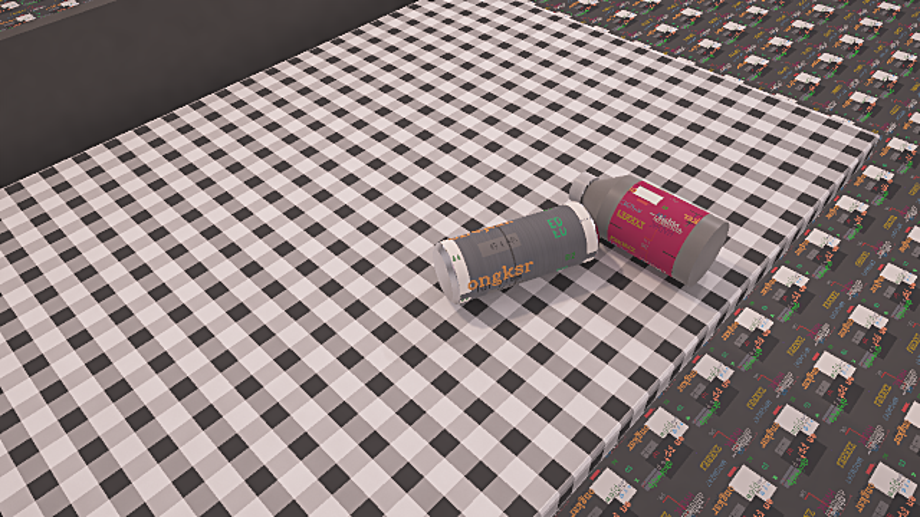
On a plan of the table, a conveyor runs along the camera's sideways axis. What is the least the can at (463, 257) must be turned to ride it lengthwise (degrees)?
22
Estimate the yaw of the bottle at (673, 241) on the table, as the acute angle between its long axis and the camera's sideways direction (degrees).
44
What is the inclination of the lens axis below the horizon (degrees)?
46
